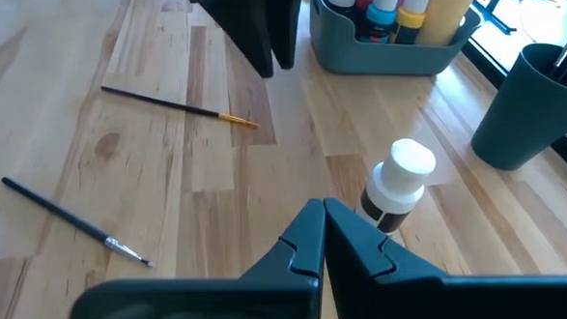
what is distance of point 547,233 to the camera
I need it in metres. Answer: The camera is 0.270 metres from point 547,233.
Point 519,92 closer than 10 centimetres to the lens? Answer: Nope.
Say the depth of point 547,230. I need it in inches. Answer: I'd say 10.7 inches.
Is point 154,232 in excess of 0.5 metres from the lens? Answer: Nope.
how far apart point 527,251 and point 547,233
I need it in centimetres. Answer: That's roughly 3.5 centimetres.
